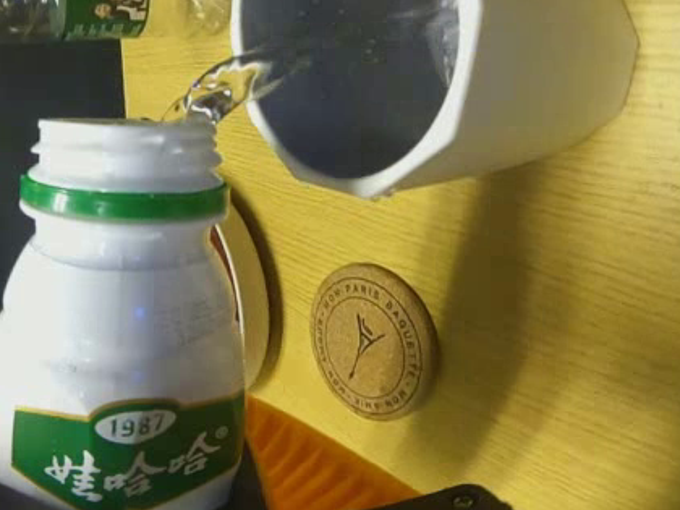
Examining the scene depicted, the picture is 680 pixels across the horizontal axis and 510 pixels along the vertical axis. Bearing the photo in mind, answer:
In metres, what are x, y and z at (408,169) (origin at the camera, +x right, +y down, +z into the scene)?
(0.015, -0.019, 0.109)

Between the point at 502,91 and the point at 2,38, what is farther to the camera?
the point at 2,38

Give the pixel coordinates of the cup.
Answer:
(442, 28)

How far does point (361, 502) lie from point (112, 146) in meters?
0.093

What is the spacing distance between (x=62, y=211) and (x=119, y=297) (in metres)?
0.020

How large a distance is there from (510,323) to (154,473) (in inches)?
6.06

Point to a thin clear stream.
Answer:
[256,68]

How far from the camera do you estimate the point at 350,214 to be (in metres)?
0.273

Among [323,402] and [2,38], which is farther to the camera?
[323,402]

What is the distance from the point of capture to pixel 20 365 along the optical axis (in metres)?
0.082

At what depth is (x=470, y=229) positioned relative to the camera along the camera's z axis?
0.705ft

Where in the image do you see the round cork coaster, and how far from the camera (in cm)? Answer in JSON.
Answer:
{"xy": [374, 340], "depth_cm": 26.9}

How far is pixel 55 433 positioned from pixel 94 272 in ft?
0.117

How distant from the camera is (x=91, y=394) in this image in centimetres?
8.2

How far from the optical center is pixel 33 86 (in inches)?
19.97

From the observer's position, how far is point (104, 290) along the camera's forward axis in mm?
83

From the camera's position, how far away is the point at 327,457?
4.62 inches

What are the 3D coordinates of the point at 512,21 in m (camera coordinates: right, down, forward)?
(0.038, -0.048, 0.092)

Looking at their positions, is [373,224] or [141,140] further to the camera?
[373,224]

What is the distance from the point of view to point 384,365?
10.47 inches
